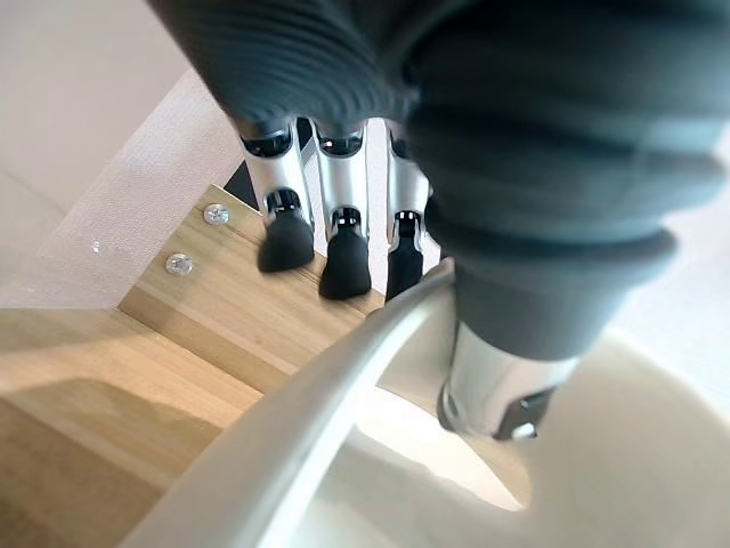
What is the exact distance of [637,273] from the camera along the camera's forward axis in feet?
0.164

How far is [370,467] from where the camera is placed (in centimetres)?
11.7

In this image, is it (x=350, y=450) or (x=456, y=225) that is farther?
(x=350, y=450)

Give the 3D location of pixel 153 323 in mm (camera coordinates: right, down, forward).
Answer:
(-81, 14, 125)

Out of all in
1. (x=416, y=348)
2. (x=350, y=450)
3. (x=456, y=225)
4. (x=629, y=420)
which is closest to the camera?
(x=456, y=225)

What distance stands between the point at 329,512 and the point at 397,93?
0.113m

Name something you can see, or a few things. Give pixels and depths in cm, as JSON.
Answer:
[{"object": "slipper", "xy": [319, 424], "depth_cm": 5.3}]

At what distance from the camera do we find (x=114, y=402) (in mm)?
72

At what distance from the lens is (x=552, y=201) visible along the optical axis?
43 mm

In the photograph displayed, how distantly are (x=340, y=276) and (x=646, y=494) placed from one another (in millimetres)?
117

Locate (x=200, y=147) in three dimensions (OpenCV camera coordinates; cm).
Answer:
(-8.1, -6.2, 15.7)

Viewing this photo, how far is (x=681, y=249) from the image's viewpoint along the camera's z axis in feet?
0.764

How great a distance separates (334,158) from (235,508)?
0.357ft

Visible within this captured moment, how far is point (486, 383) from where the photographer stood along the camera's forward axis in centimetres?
6.9

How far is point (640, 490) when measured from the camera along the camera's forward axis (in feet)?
0.323

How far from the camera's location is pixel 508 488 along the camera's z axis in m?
0.121

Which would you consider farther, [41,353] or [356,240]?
[356,240]

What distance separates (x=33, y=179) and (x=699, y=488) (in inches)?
11.87
